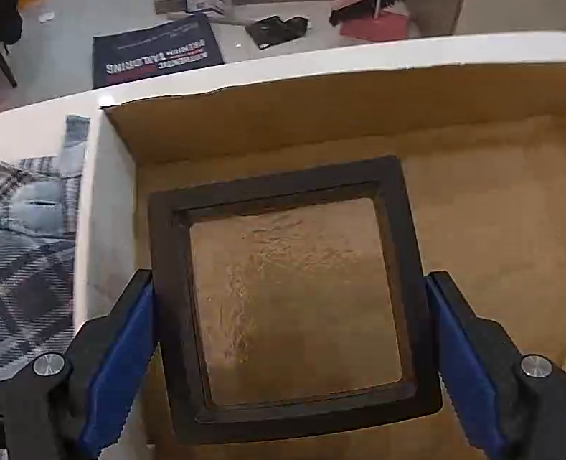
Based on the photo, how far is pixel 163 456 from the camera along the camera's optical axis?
13.1cm

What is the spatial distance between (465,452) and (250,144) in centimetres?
14.3

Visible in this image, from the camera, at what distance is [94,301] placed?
0.387 feet

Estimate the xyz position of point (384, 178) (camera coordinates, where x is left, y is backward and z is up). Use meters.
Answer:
(-0.026, -0.110, 0.013)

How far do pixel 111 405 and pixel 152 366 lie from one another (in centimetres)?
6.9

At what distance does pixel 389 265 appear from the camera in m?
0.11

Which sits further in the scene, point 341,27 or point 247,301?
point 341,27

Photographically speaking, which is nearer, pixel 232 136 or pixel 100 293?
pixel 100 293

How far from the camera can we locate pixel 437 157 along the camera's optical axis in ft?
0.60

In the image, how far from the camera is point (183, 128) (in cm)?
15.9

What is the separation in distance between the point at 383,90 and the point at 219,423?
12.9 centimetres

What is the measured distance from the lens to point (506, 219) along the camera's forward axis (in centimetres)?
17.1

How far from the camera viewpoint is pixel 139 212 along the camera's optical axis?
0.17m

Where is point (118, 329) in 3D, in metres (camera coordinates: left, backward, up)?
(0.036, -0.090, -0.022)

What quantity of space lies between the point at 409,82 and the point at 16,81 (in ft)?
5.13

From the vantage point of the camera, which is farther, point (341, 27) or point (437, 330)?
point (341, 27)

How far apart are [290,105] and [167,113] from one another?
4.6 cm

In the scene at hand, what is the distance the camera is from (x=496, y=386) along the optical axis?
7.2cm

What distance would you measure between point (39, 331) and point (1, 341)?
0.056 ft

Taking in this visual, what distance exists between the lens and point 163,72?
4.186 feet

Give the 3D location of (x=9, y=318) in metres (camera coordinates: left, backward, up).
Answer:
(0.106, -0.147, -0.039)

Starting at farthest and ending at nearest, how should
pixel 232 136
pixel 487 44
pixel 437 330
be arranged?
pixel 487 44, pixel 232 136, pixel 437 330

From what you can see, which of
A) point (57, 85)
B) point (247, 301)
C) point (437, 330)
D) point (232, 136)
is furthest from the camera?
point (57, 85)
